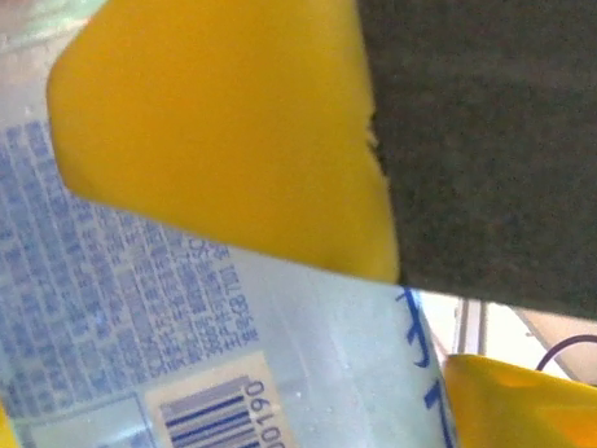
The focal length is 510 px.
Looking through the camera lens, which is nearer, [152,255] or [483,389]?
[152,255]

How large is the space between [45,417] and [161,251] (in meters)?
0.025

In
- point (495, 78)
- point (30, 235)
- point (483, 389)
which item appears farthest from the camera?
point (483, 389)

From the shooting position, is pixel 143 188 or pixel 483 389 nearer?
pixel 143 188

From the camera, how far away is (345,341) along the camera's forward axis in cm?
6.3

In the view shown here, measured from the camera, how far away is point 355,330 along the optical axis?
0.063 m

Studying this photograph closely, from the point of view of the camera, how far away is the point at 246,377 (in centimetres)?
6.1

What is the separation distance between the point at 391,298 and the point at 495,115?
3.3cm

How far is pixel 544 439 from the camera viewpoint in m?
0.066

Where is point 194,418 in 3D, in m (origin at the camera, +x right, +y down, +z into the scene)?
(-0.012, 0.023, 0.061)

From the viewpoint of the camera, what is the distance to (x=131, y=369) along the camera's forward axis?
60 mm

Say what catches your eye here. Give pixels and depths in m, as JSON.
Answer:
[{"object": "barcode bottle", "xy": [105, 310], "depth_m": 0.058}]

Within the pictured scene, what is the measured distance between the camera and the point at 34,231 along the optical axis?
0.184 feet

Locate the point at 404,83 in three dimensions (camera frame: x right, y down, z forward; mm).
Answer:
(7, -10, 35)

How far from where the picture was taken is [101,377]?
59mm

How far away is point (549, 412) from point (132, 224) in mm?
62

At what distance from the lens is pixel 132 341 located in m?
0.059
